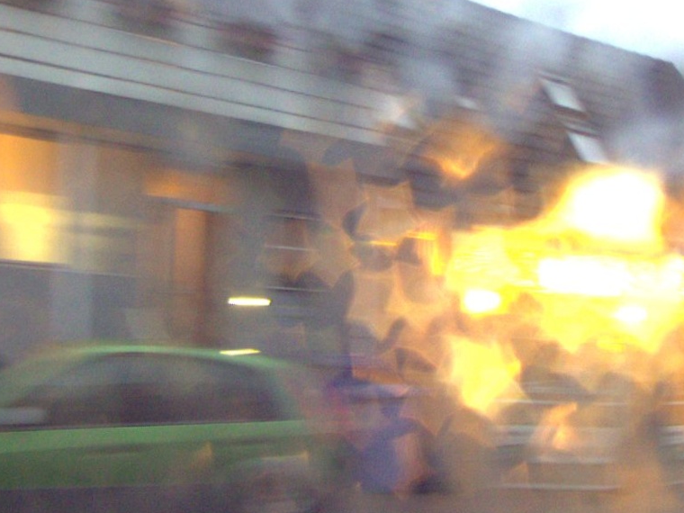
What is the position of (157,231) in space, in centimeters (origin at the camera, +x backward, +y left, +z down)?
(-956, 195, -24)

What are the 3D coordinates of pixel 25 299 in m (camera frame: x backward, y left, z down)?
(-8.83, 3.12, 0.42)

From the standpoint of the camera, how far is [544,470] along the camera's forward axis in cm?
896

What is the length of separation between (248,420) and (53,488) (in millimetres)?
1339

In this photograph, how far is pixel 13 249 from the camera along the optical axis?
29.2 ft

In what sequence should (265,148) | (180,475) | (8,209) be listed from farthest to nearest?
(265,148)
(8,209)
(180,475)

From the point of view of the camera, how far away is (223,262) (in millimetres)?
10111

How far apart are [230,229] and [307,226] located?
125cm

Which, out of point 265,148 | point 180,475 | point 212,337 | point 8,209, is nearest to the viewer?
point 180,475

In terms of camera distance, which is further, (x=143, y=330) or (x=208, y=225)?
(x=208, y=225)

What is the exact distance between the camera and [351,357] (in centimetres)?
928

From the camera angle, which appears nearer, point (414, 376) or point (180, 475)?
point (180, 475)

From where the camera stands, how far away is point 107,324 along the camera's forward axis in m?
9.27

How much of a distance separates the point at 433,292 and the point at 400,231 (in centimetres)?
84

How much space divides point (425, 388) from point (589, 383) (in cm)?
176

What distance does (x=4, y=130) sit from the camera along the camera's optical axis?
889 cm

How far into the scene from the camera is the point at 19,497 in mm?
5389

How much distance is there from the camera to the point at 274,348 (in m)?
10.2

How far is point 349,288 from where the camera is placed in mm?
10681

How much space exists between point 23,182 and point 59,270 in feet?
2.94

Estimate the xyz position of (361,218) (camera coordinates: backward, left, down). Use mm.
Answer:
(-10271, -230, -416)

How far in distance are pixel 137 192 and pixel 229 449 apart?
4327mm

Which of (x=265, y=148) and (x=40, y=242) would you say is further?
(x=265, y=148)
